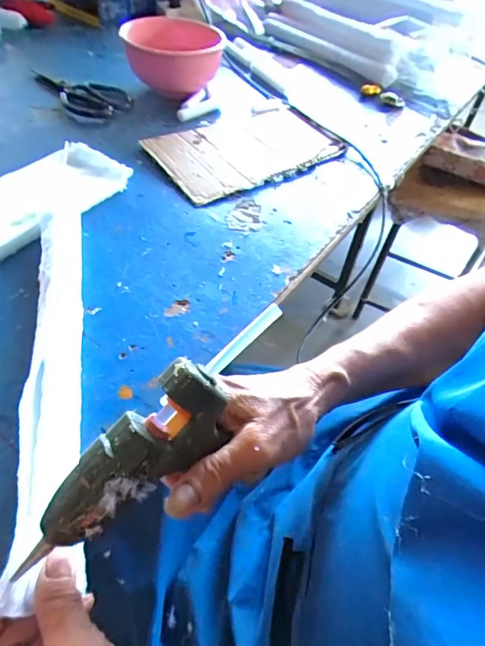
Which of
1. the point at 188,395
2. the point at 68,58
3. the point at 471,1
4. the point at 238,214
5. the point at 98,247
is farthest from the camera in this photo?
the point at 471,1

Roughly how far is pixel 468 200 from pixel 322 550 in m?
0.889

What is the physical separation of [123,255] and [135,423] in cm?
24.4

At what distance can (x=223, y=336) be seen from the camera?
14.22 inches

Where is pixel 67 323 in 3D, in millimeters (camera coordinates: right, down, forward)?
(-136, 0, 328)

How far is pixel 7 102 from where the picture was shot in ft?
1.970

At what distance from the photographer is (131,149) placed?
1.773ft

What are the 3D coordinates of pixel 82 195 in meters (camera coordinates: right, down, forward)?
(-0.172, -0.137, 0.455)

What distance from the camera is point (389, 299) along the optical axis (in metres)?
1.370

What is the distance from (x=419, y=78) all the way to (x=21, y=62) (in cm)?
67.0

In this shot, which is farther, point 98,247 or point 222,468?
point 98,247

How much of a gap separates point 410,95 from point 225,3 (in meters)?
0.459

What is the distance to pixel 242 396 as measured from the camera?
0.797 feet

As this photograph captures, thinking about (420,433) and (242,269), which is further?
(242,269)

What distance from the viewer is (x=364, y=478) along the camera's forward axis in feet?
0.800

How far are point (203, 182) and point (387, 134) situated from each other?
310 millimetres

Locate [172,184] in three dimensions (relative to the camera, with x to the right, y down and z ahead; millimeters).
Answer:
(-82, -164, 499)

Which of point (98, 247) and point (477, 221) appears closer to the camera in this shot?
point (98, 247)

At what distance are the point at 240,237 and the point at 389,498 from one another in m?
0.307

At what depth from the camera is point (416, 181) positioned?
932 mm

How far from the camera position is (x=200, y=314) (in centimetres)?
37.4

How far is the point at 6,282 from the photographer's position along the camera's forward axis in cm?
38.0

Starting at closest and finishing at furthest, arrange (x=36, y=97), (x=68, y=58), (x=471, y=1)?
1. (x=36, y=97)
2. (x=68, y=58)
3. (x=471, y=1)
